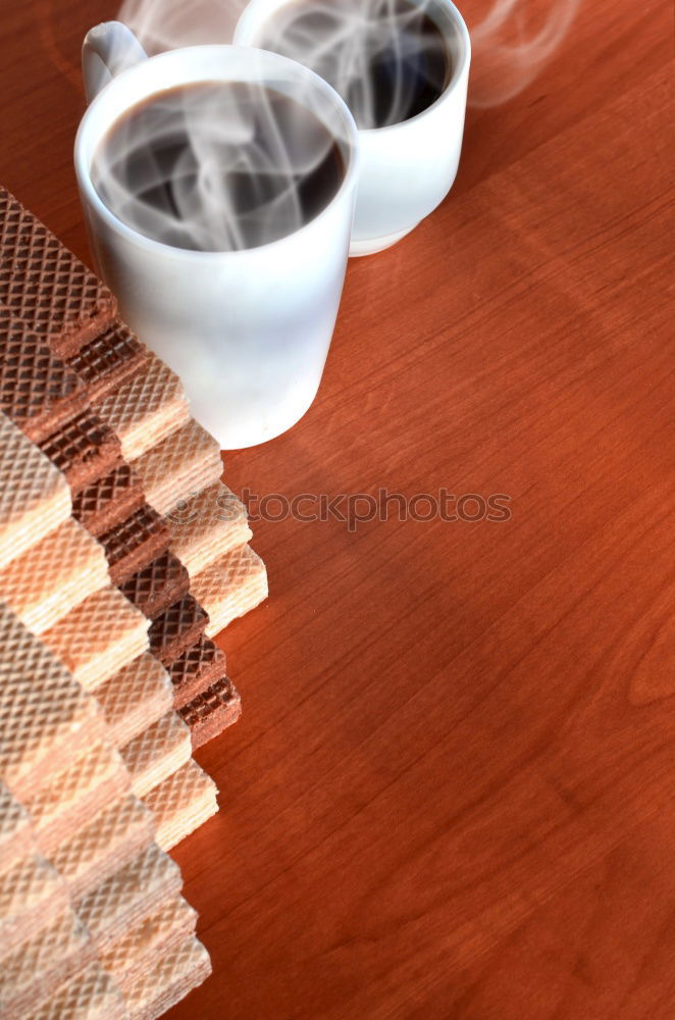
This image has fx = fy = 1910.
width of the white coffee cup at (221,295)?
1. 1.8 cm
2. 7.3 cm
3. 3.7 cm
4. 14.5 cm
2. 7.3 cm
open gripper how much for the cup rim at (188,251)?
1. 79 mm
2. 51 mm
1. 79 mm
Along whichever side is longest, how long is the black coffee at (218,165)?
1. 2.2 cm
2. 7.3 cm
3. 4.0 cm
2. 7.3 cm
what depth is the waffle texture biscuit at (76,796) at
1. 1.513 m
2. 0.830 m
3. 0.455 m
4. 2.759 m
3. 0.455 m
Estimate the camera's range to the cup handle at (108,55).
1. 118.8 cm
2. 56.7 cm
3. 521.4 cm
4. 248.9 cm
2. 56.7 cm
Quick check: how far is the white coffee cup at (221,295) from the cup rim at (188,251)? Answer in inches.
0.7 in
